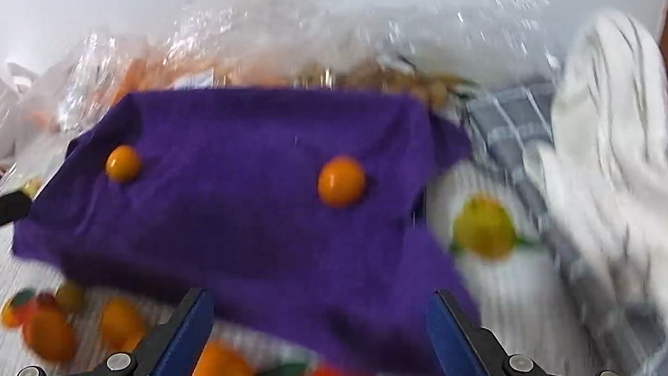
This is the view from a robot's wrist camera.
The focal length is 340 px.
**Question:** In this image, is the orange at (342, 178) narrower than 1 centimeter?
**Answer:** nope

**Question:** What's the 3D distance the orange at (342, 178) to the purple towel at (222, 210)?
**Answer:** about 9.5 centimeters

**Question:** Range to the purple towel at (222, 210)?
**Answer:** about 25.4 centimeters

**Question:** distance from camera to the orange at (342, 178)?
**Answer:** about 23.4 centimeters

